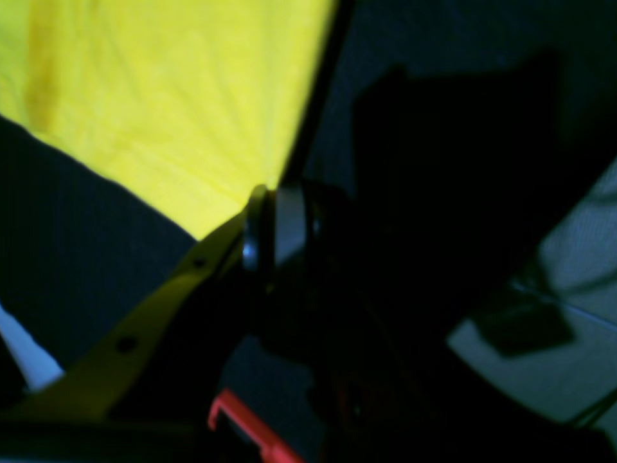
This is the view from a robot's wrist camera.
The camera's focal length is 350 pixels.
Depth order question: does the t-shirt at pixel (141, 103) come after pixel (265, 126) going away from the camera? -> Yes
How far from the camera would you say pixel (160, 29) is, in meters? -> I'd estimate 0.141 meters.
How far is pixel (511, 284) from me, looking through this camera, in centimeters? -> Roughly 11.7 centimeters.
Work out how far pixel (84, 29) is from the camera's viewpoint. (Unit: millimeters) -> Roughly 159 millimeters from the viewpoint.
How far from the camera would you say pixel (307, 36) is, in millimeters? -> Depth: 115 millimeters.
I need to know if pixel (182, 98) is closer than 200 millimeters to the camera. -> Yes
